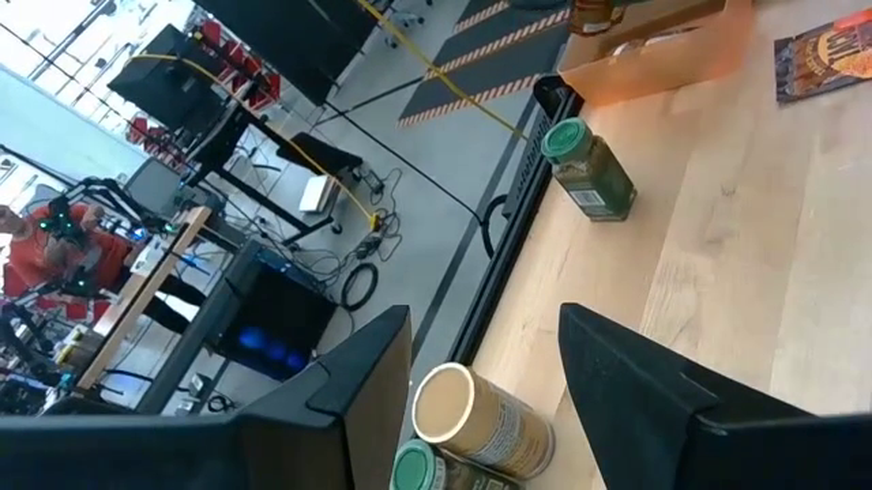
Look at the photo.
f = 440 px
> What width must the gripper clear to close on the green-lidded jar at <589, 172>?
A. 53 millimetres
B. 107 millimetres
A
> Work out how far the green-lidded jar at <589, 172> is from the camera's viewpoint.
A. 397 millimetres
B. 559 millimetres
A
